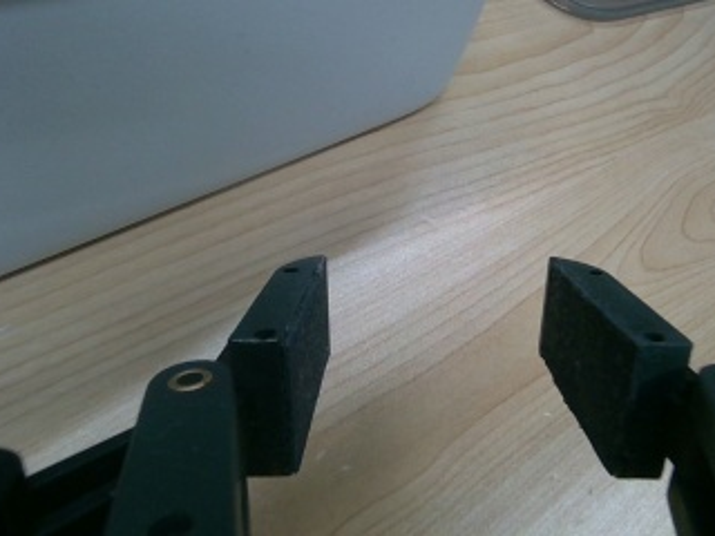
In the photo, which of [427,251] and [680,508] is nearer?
[680,508]

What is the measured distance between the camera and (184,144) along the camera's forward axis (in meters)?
0.130

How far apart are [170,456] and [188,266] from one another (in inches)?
3.84

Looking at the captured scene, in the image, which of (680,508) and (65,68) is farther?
(65,68)

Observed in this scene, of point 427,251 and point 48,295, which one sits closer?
point 48,295

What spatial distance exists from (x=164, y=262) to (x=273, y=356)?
0.087 metres

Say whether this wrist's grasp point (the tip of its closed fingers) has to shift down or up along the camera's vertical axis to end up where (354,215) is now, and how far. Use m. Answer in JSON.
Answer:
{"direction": "up", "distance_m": 0.025}

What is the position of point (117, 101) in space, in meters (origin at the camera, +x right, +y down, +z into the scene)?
(-0.051, -0.036, 0.107)

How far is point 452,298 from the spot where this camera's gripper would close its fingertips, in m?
0.043

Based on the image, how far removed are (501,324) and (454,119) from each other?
0.092 metres

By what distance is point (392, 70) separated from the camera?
0.158m

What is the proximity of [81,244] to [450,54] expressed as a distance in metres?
0.135

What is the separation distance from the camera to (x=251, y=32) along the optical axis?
0.113 meters

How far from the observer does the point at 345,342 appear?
0.140 meters

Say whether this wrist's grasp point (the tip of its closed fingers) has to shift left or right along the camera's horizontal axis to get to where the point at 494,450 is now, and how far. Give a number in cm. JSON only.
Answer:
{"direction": "right", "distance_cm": 2.0}

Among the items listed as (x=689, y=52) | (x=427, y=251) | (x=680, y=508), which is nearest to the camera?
(x=680, y=508)

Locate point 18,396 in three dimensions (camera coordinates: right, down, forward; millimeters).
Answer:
(-81, 31, 122)

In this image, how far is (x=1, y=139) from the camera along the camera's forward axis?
10.0 cm

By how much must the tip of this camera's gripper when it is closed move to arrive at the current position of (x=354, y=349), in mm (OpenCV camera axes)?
(-18, 16, 27)

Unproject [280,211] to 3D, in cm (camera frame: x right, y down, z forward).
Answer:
(-2.5, -1.9, 16.0)

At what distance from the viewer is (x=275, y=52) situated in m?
0.122

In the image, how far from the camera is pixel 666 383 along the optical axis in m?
0.067

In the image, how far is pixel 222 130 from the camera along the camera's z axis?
0.135 metres

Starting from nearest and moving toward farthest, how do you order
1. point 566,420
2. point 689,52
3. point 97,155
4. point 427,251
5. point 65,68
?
1. point 65,68
2. point 97,155
3. point 566,420
4. point 427,251
5. point 689,52

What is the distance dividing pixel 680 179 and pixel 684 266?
1.91 inches

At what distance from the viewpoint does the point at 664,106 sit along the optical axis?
0.748 ft
